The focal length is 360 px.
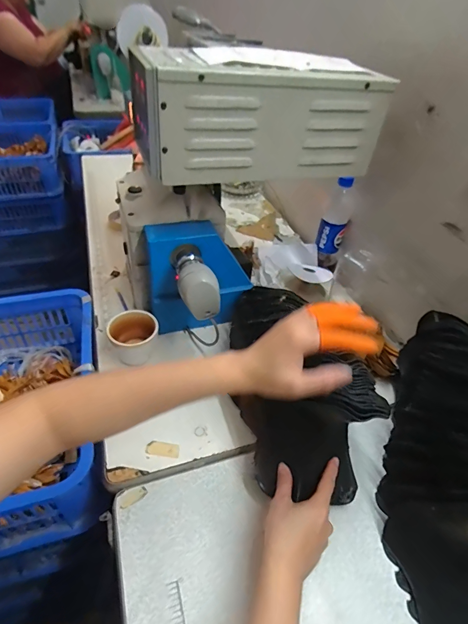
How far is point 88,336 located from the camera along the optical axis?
65.5cm

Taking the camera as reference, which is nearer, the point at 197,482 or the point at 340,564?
the point at 340,564

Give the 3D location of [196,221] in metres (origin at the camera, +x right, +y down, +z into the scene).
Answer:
(-0.063, -0.151, 0.598)

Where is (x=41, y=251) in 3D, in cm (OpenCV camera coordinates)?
(-79.8, -25.0, 148.2)

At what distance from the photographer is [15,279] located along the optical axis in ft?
5.10

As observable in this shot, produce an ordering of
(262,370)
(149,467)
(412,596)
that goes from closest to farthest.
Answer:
(262,370)
(412,596)
(149,467)

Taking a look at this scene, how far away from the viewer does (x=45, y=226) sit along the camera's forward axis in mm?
1392

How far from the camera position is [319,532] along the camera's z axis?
38.0cm

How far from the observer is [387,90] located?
47.7 cm

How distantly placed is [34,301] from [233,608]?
24.24 inches

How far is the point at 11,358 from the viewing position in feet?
2.48

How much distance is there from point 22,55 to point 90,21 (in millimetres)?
353

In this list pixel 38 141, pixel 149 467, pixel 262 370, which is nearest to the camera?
pixel 262 370

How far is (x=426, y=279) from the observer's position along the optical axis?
1.983 ft

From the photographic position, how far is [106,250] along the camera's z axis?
86.0cm

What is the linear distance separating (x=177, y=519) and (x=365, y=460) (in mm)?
271

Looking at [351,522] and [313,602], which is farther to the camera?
[351,522]

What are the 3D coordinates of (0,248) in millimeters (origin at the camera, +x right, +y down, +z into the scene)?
(-916, -247, 1399)

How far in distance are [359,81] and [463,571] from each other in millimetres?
582

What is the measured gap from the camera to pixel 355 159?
54.2 centimetres

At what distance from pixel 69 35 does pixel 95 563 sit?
6.596 ft

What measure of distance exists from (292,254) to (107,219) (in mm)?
497

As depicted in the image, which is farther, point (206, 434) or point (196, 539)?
point (206, 434)
